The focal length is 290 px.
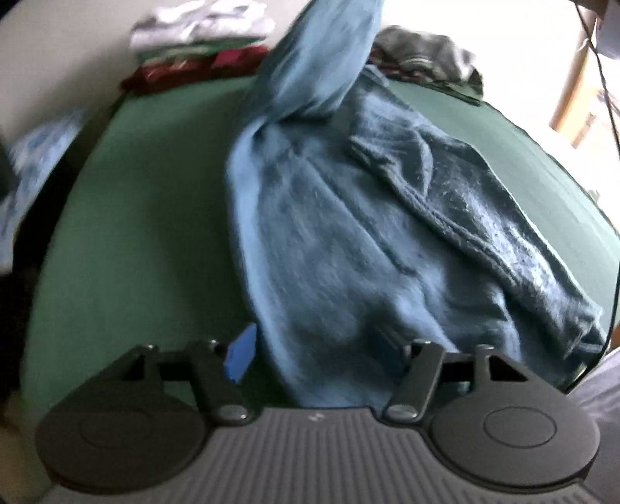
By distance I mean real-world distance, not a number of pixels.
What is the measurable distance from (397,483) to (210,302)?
0.169 meters

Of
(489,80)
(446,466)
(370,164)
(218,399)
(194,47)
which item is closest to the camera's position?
(446,466)

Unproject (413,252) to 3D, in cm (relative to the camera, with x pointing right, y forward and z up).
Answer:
(7.0, 20.4, 0.4)

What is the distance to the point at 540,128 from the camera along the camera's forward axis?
831mm

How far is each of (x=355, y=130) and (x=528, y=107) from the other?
46.18 inches

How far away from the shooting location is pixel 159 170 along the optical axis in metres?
0.266

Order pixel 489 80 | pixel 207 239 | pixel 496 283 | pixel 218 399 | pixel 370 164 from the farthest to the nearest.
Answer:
pixel 489 80 → pixel 370 164 → pixel 207 239 → pixel 496 283 → pixel 218 399

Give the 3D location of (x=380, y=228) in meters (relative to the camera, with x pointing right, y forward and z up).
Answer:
(0.047, 0.216, 0.023)

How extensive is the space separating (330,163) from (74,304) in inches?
10.05

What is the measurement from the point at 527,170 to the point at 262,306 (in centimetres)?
44.4

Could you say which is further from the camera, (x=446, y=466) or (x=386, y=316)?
(x=386, y=316)

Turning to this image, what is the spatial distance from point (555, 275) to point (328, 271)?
20.8cm

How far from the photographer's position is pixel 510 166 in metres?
0.350

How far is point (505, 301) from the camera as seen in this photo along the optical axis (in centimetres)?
18.0

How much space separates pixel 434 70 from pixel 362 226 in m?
0.520

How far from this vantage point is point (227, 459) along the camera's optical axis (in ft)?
0.145

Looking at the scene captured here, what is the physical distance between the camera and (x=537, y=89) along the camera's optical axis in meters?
0.800

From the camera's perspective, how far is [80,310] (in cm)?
16.2

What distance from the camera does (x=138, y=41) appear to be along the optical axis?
11.61 inches

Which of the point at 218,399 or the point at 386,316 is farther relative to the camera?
the point at 386,316

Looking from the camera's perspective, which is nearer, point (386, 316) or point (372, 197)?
point (386, 316)

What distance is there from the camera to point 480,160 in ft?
0.874

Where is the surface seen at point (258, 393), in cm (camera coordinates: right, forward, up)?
(-3.2, 14.5, -7.4)
